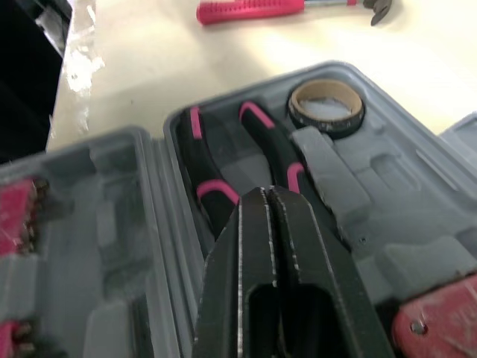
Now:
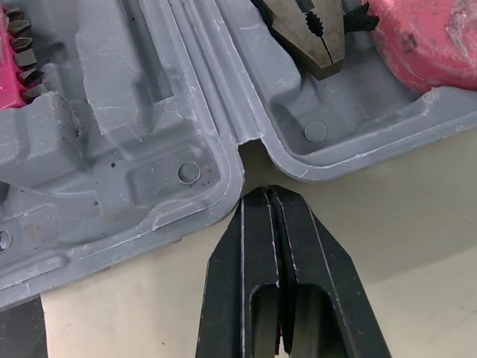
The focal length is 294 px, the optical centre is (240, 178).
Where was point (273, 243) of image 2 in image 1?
on the gripper
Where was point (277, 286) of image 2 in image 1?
on the gripper
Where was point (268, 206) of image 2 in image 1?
on the gripper
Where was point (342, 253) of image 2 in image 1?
on the gripper
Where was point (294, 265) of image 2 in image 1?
on the gripper
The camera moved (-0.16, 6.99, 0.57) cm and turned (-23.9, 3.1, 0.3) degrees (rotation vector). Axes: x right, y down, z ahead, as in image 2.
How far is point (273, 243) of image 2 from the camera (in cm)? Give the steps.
In image 1: it moves with the camera, so can't triangulate
Estimated depth: about 6.5 cm
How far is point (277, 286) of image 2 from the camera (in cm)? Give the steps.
In image 1: it moves with the camera, so can't triangulate
Estimated depth: about 5.8 cm
